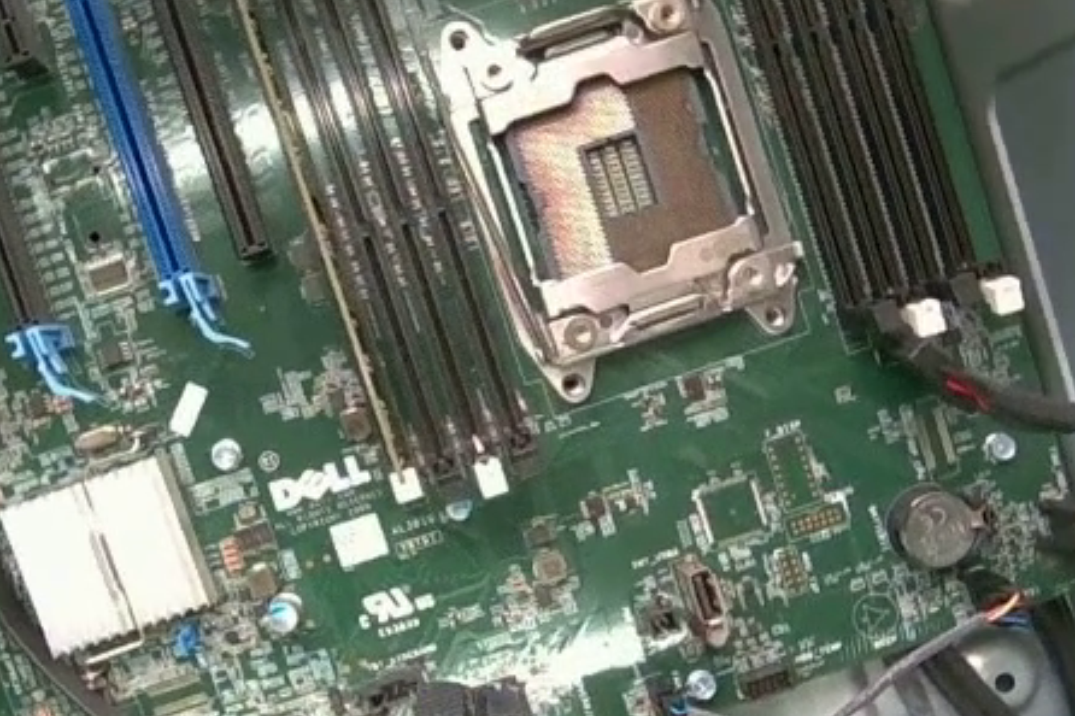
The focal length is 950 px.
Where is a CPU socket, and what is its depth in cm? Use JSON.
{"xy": [606, 136], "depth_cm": 24.6}
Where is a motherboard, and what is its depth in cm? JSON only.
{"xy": [420, 232], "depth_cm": 24.9}
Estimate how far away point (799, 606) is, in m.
0.26
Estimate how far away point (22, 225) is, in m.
0.25
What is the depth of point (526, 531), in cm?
25.3
